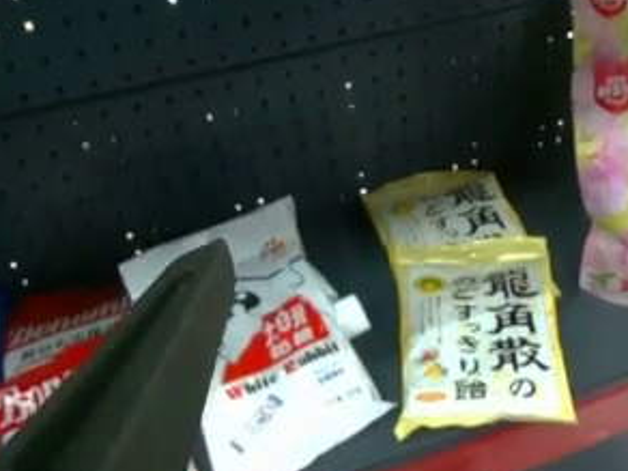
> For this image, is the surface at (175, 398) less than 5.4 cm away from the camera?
nope
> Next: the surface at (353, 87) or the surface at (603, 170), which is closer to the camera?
the surface at (603, 170)
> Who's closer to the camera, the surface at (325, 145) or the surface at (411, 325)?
the surface at (411, 325)
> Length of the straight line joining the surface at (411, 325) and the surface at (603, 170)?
18.9 cm
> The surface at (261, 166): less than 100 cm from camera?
yep
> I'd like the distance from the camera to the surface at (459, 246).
61.2 cm
